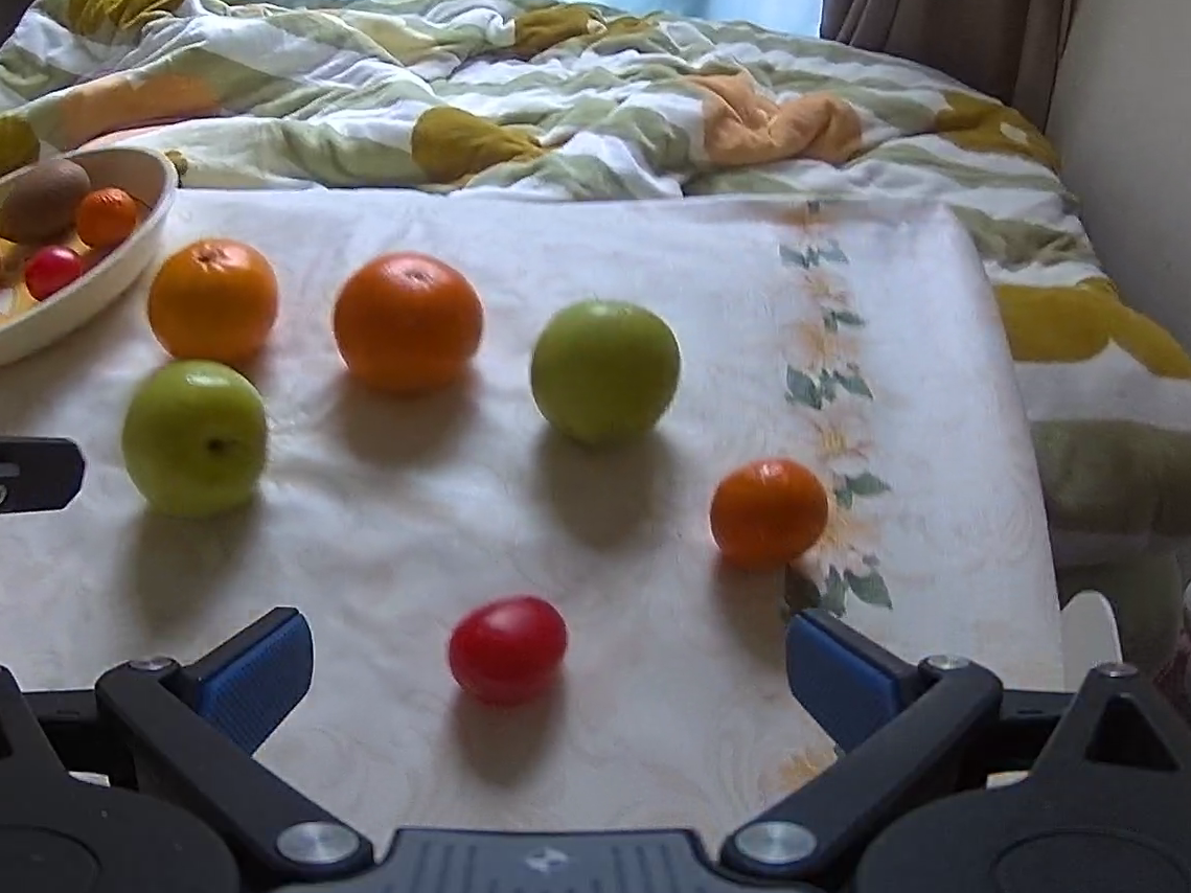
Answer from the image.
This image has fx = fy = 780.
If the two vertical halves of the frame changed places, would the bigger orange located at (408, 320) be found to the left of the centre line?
no
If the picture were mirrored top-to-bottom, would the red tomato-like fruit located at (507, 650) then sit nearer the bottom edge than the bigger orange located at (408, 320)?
no
